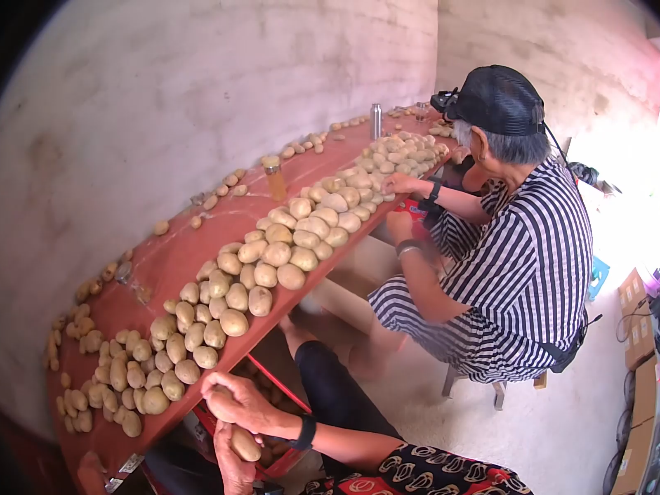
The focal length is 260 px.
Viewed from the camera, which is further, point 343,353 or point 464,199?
point 343,353

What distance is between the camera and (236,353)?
52.2 cm

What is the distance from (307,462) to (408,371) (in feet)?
1.641

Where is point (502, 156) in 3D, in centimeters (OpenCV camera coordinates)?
(31.3, -17.5, 37.0)

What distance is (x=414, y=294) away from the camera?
0.518 meters

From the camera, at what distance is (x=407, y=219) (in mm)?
637

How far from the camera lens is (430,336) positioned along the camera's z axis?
52.1cm

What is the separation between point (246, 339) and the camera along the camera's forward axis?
54.5 cm

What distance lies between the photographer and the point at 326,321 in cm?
99.6

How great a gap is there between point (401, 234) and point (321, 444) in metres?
0.494

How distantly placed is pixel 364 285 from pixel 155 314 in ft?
2.746

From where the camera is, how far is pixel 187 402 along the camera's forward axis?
430 millimetres

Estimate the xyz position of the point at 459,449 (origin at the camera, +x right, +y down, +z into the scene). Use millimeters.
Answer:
(446, 709, 594)

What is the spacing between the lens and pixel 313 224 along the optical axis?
27.12 inches

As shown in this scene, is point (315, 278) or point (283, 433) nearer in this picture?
point (283, 433)

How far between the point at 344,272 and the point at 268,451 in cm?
81.5

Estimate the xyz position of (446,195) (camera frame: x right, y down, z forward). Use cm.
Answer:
(36.2, -16.8, 72.9)

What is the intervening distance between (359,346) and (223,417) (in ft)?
2.100

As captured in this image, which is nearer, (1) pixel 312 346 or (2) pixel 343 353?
(1) pixel 312 346

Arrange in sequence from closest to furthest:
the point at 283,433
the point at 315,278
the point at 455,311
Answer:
the point at 283,433
the point at 455,311
the point at 315,278

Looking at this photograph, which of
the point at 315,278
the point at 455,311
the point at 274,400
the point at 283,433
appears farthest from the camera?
the point at 274,400

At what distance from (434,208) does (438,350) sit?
43.8 centimetres

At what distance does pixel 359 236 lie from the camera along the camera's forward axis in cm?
78.1
